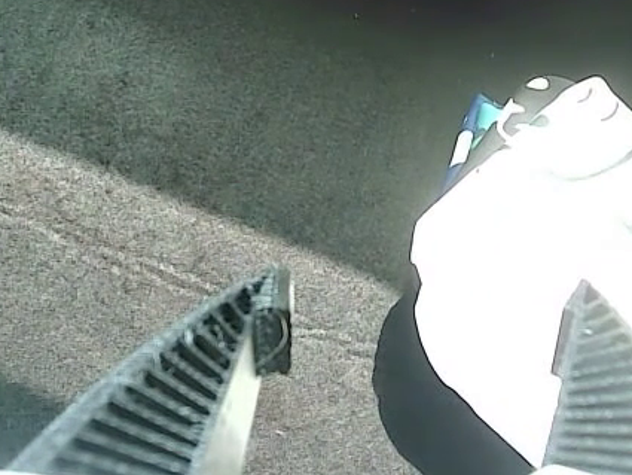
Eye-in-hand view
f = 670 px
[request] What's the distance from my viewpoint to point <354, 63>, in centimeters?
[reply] about 39.6 centimeters
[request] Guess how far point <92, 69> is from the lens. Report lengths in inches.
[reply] about 14.6 inches
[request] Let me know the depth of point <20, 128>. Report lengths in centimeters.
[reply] about 35.8 centimeters
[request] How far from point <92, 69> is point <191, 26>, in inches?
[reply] about 2.4 inches
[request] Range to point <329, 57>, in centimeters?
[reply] about 39.5 centimeters
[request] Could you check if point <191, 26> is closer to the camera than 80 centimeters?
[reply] yes
